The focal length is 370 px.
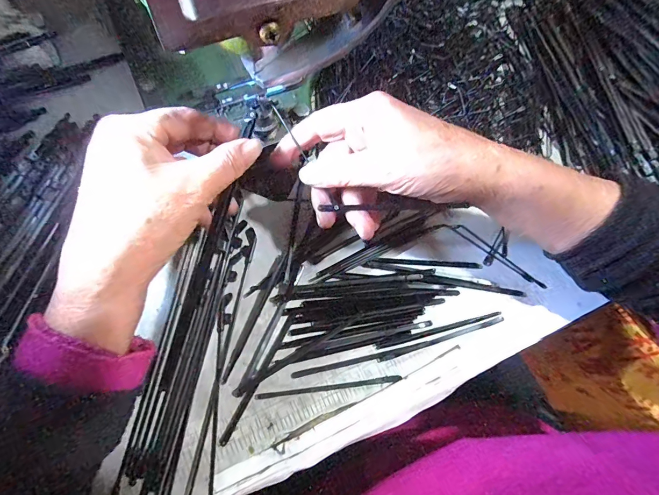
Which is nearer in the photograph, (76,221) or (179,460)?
(76,221)

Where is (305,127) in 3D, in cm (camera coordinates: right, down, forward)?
(-1.6, -7.9, 24.2)

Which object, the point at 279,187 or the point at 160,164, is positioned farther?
the point at 279,187

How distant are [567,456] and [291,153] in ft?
0.859

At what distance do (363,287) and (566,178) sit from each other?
0.149m

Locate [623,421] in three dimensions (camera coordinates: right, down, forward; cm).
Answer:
(45.2, 26.8, 56.9)

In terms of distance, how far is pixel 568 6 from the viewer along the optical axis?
0.369m

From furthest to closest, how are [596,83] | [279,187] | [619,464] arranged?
[596,83]
[279,187]
[619,464]

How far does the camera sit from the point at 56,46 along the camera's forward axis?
12.37 inches

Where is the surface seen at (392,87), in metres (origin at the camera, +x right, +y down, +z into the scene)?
(0.055, -0.139, 0.322)

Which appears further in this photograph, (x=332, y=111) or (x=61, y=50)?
(x=61, y=50)

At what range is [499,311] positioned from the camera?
28.5 cm

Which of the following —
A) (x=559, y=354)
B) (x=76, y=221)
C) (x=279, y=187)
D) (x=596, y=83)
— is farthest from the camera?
(x=559, y=354)

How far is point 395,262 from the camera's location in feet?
0.940

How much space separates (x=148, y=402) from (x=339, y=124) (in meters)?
0.219

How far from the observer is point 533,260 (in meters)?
0.299

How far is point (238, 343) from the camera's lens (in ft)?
0.854

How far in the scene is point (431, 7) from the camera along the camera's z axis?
0.365 metres

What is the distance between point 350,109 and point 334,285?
0.125 m

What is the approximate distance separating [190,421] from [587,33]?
0.481 meters

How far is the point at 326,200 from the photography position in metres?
0.248

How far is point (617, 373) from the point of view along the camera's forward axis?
1.737 feet

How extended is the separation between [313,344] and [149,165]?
0.515 ft
